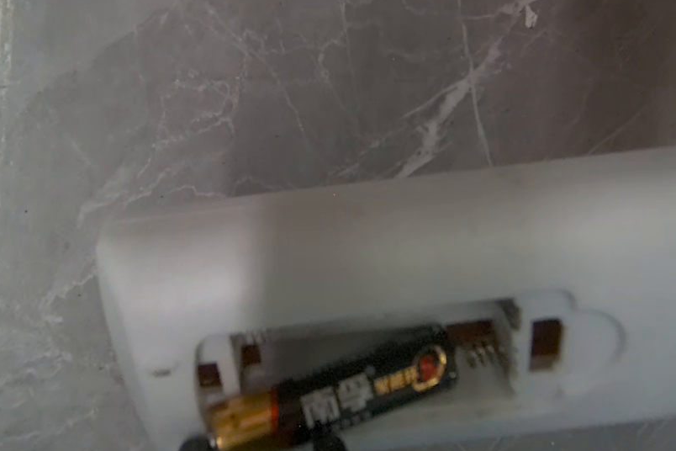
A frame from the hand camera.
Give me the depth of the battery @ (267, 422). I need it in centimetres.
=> approx. 9 cm
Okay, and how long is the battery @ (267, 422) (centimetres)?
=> approx. 4 cm
